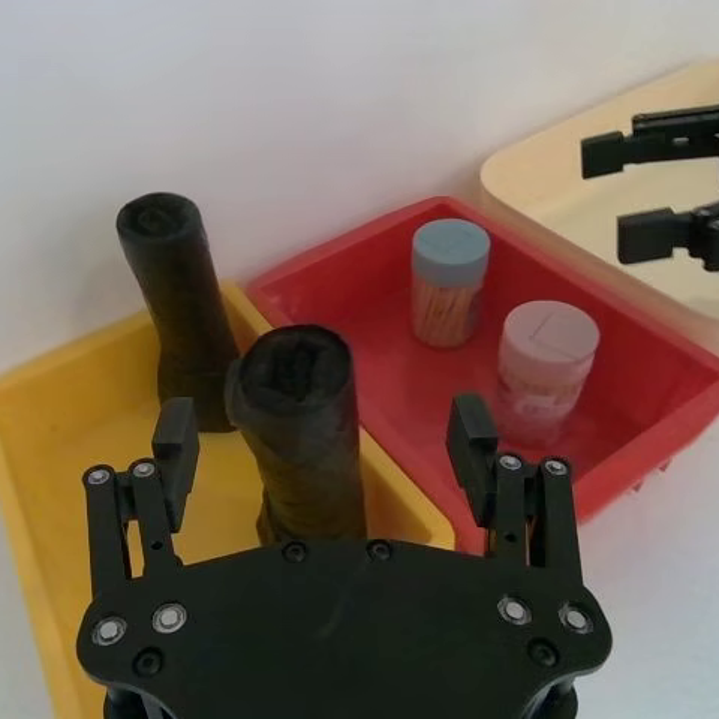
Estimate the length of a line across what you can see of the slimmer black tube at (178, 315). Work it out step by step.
True span ≈ 4.0 cm
Edge pixels: (153, 322), (223, 304)
Span in pixels = √((223 - 153)² + (322 - 304)²) = 72 px
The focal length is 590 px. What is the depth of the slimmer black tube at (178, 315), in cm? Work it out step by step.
Depth = focal length · true span / span in pixels = 590 · 4.0 / 72 = 32.8 cm
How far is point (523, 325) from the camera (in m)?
0.332
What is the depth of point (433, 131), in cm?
44.4
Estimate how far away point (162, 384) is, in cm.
38.5
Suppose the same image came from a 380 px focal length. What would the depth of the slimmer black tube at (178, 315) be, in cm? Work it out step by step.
Depth = focal length · true span / span in pixels = 380 · 4.0 / 72 = 21.1 cm
